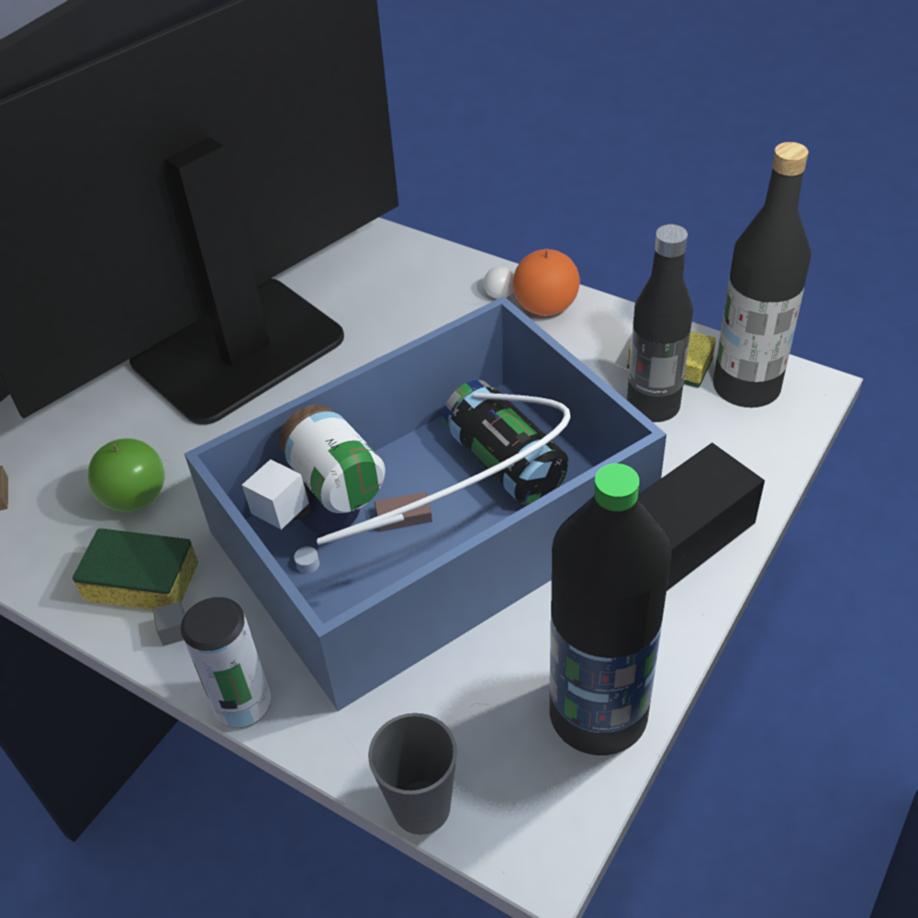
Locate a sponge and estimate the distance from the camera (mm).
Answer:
(135, 569), 1090 mm

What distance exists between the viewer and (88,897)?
1719mm

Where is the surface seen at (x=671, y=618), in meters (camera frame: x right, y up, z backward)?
(0.201, -0.151, -1.066)

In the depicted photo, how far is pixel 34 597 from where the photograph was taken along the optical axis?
1.121 metres

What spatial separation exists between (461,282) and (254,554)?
1.808 ft

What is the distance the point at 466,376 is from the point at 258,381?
24.8cm

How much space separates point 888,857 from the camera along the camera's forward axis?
169.8 cm

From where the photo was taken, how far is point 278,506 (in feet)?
3.405

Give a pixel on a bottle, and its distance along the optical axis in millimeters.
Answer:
(606,616), 820 millimeters

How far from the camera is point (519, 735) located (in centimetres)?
99.1

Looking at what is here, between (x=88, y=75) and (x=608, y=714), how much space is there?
73.6cm

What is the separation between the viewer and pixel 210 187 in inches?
45.79

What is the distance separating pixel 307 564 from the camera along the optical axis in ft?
3.642

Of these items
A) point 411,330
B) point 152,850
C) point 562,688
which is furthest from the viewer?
point 152,850

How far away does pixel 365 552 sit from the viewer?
1.135 m

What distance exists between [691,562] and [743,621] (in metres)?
0.971

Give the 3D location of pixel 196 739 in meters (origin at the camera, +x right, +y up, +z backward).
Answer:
(-0.441, -0.471, -1.892)

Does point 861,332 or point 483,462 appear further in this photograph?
point 861,332

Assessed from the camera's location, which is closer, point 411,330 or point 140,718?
point 411,330
